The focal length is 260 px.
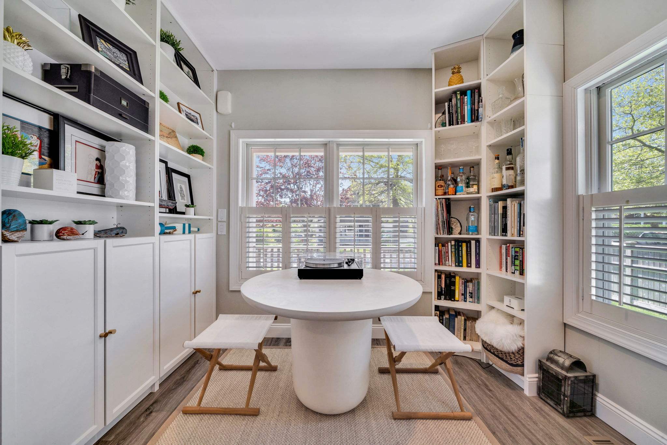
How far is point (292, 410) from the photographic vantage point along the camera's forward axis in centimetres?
153

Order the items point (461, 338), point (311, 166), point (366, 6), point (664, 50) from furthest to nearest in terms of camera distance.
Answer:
point (311, 166), point (461, 338), point (366, 6), point (664, 50)

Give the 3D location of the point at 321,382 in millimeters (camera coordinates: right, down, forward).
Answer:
(-64, 884, 1410)

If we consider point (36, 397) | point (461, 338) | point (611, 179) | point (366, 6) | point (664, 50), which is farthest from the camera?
point (461, 338)

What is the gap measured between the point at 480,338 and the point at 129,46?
3.32 meters

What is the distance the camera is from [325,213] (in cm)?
259

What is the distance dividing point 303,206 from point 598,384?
7.98ft

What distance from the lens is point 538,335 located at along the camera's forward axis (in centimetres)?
170

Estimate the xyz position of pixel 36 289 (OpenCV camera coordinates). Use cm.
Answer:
(-117, 26, 100)

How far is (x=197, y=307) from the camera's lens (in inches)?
85.4

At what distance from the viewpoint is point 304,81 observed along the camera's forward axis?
258 centimetres

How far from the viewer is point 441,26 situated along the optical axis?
80.2 inches

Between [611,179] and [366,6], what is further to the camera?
[366,6]

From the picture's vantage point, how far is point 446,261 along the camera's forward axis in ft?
7.62

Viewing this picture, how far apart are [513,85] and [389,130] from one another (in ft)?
3.44

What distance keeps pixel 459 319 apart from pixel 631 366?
102cm

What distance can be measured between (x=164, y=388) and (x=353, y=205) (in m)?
2.09

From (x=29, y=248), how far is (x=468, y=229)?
2674 millimetres

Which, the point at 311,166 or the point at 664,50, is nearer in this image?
the point at 664,50

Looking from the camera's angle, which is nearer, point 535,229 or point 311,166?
point 535,229

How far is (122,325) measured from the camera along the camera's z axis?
1402mm

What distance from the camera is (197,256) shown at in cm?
217

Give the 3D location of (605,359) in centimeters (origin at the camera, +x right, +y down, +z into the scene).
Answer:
(157, 79, 148)
